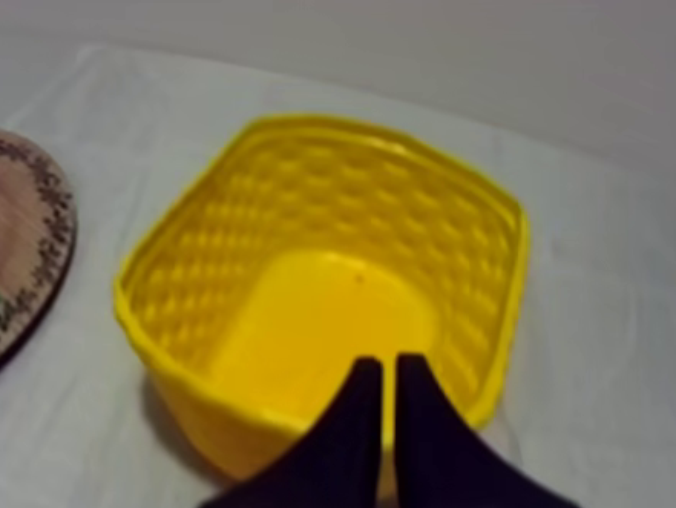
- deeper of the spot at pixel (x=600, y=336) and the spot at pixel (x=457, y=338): spot at pixel (x=600, y=336)
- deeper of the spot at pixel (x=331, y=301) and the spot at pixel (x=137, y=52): spot at pixel (x=137, y=52)
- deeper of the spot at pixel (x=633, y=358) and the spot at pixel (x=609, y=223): spot at pixel (x=609, y=223)
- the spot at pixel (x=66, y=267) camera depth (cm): 38.8
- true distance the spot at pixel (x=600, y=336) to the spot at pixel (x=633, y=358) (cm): 3.2
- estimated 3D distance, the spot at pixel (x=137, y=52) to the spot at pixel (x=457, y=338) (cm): 48.9
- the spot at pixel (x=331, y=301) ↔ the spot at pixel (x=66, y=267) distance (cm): 18.9
